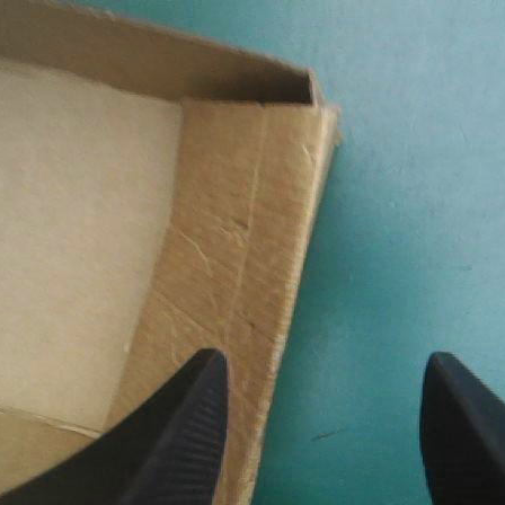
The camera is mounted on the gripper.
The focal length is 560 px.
my fingertips and the brown box at pixel (72, 226), less than 400 mm apart? Write 1 for yes and 0 for no. -> 1
